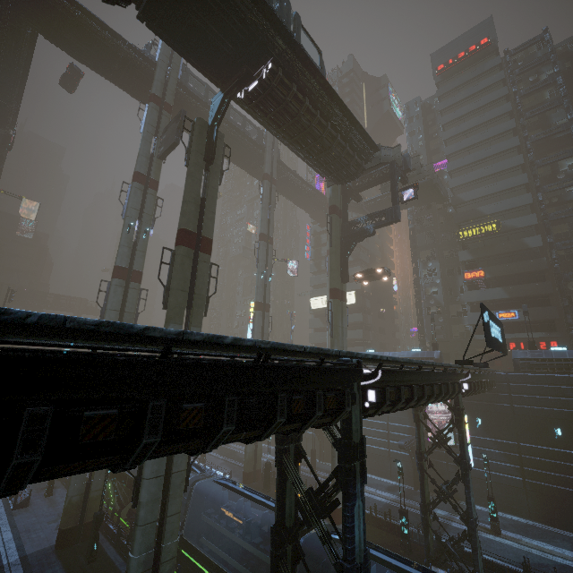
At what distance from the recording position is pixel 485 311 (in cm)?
1402

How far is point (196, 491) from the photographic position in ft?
57.3

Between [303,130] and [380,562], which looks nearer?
[380,562]

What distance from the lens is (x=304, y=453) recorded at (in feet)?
33.7

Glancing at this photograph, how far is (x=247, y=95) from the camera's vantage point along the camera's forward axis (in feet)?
59.1

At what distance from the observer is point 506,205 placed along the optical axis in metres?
38.7

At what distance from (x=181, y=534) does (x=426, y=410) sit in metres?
25.3

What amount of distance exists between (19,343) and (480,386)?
27.0m

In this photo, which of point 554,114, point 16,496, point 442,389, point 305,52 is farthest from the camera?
point 554,114

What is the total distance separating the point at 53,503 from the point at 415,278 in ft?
168

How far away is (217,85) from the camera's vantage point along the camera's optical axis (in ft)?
61.1

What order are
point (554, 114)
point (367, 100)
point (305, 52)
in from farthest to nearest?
point (367, 100), point (554, 114), point (305, 52)

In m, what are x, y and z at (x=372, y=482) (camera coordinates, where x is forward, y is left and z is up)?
(31.33, -9.45, -21.39)

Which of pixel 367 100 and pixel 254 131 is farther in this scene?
pixel 367 100

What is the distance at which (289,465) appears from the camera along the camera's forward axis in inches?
379

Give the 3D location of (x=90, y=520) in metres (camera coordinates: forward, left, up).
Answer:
(19.50, 13.31, -15.94)

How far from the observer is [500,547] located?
66.5ft

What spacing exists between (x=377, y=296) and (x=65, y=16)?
56584 mm

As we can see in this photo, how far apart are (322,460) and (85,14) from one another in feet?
177

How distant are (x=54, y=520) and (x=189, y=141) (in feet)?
96.2

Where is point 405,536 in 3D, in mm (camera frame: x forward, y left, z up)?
(19312, -7997, -16868)

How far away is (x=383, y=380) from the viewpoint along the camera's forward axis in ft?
32.0

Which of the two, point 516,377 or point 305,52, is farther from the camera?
point 516,377
